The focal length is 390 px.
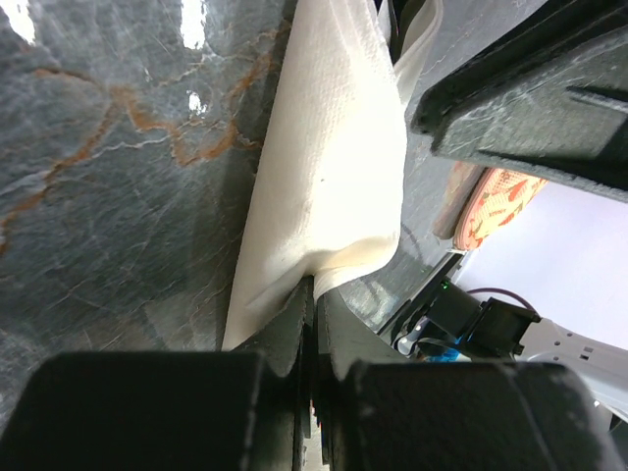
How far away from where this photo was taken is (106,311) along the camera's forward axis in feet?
0.286

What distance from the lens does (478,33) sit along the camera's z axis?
6.58 inches

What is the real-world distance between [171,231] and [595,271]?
0.793m

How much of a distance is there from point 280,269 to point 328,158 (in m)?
0.037

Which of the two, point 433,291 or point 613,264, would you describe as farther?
point 613,264

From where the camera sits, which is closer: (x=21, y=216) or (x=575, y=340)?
(x=21, y=216)

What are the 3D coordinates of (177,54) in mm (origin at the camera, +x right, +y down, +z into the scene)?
(-25, -32, 66)

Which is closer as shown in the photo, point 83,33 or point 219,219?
point 83,33

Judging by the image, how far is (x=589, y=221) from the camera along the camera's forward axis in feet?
2.141

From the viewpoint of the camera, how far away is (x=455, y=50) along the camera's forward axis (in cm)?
15.8

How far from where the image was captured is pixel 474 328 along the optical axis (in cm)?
49.7

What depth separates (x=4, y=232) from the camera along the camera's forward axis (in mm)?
60

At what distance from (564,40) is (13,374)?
0.476ft

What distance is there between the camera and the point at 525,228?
0.736 m

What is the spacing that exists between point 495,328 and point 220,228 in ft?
1.536

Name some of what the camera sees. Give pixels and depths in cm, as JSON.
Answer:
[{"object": "napkin", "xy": [334, 177], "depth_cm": 10.7}]

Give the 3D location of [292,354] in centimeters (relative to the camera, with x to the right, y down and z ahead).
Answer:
(-0.5, 2.4, 7.7)

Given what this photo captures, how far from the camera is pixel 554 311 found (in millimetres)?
753
